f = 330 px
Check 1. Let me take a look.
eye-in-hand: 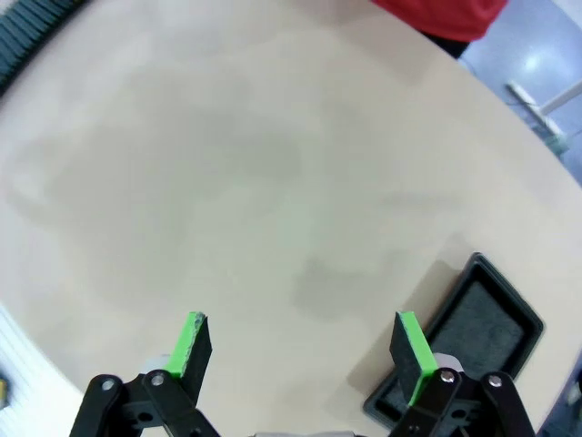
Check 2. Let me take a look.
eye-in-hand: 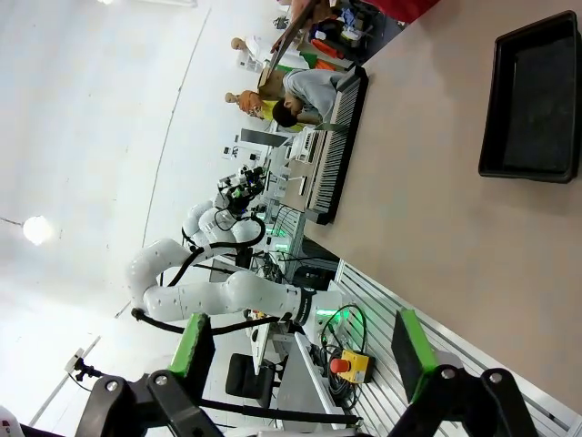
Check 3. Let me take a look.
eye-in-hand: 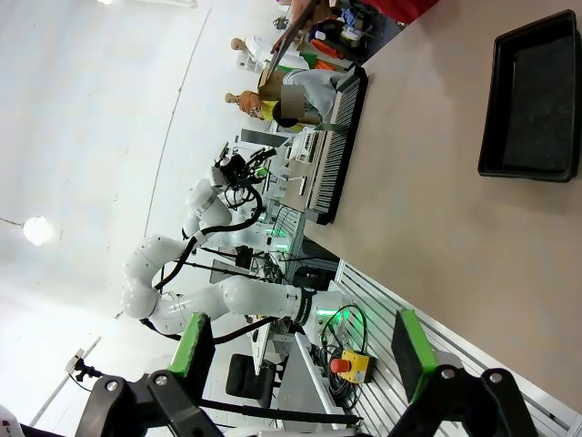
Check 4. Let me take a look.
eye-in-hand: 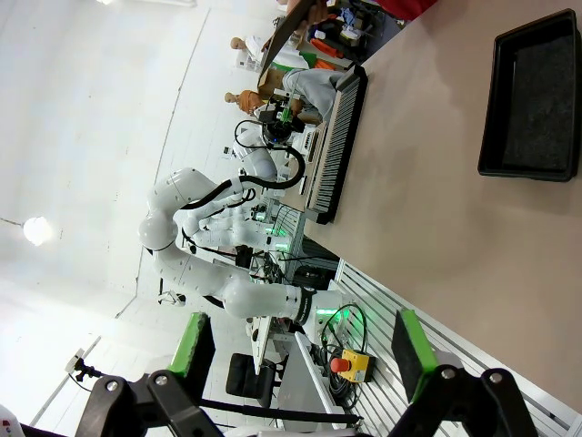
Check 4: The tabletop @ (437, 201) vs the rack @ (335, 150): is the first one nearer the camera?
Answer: yes
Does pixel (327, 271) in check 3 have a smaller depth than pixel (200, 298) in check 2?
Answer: no
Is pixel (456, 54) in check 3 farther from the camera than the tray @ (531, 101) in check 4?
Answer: yes
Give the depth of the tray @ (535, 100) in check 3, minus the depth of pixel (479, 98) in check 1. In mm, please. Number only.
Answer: -69
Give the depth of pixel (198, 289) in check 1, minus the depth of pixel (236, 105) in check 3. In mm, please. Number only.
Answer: -4835
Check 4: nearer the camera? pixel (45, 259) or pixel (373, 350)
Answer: pixel (373, 350)
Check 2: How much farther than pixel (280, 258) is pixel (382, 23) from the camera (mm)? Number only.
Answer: 1171
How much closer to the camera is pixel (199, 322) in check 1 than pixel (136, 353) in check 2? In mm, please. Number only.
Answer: 3422
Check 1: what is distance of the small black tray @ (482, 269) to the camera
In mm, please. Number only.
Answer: 282
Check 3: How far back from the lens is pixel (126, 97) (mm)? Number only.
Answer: 4665
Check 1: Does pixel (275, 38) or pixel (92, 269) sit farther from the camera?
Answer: pixel (275, 38)
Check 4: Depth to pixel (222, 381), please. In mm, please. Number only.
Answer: 3499
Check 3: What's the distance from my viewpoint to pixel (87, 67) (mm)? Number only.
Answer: 4365
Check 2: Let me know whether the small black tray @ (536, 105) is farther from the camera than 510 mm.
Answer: no
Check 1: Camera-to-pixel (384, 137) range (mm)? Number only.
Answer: 321
